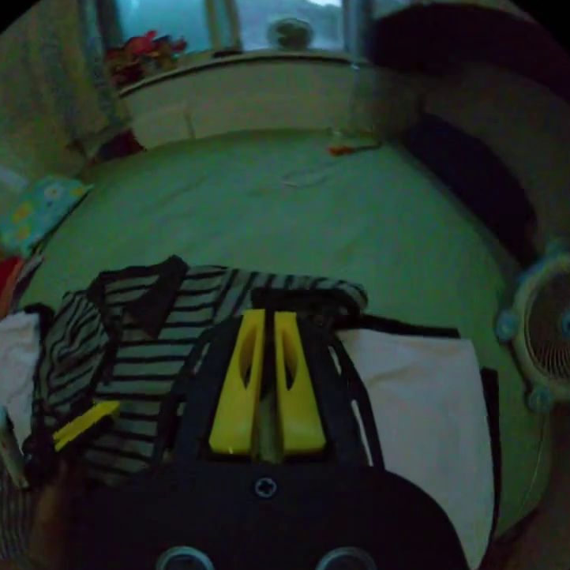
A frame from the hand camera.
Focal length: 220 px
> Need to know the nearer one: the point at 91,208 or the point at 455,354.
the point at 455,354
> The point at 433,190 or the point at 449,243, farther from camera?
the point at 433,190
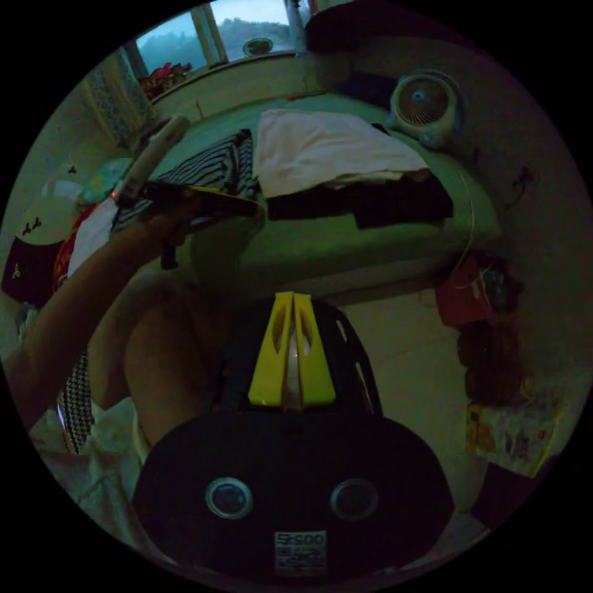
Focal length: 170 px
> Need to know the nearer one: the point at 399,323 or the point at 342,248.
the point at 342,248
> The point at 333,259 or the point at 428,299, farther from camera?
the point at 428,299
